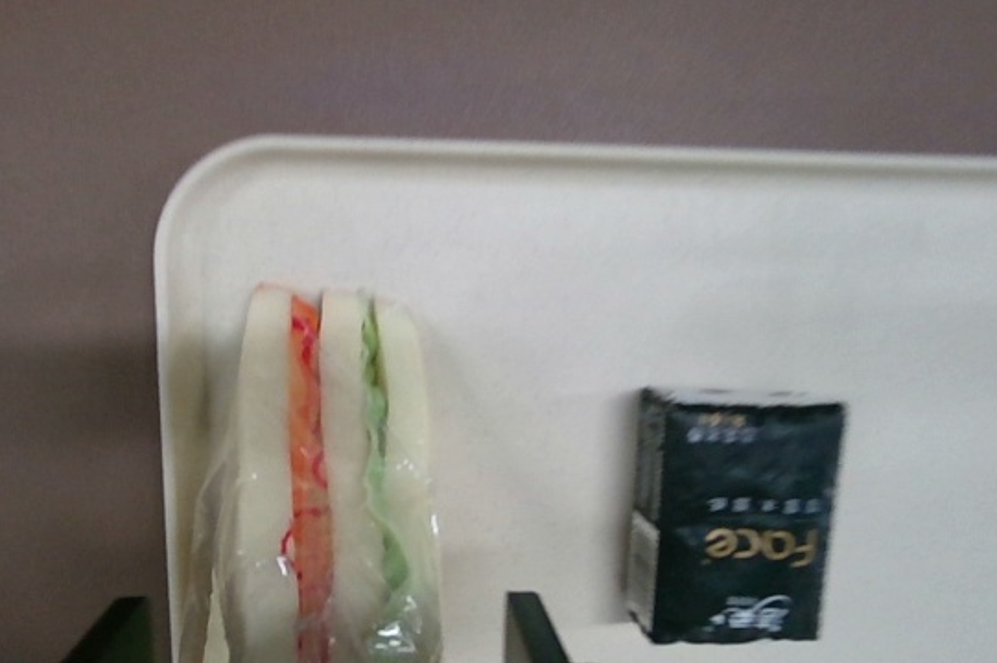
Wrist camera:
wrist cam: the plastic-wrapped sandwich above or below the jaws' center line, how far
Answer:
1.7 cm up
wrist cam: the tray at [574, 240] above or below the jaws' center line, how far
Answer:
8.4 cm up
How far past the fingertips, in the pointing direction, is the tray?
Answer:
6.9 cm
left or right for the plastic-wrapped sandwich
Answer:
Left
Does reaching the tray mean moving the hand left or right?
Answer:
Right
